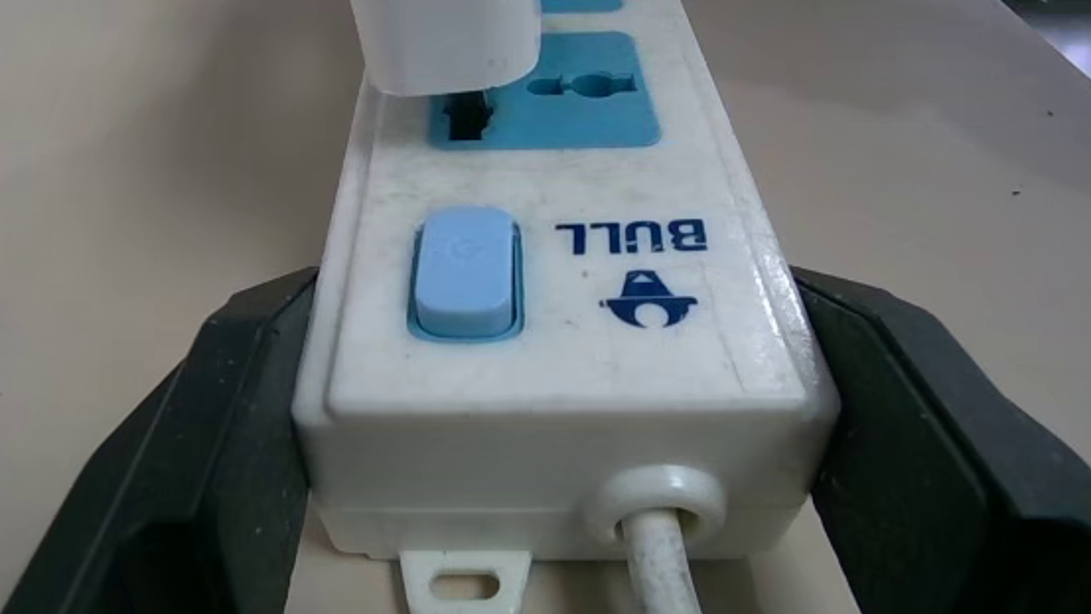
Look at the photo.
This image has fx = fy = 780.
Q1. After turning this image a quarter turn counterclockwise, is the blue switch below or above the power strip?
A1. Below.

Q2. If a line-scan sensor read this frame column by column starting from the left edge, which would it capture first, the power strip or the blue switch?
A2. The blue switch.

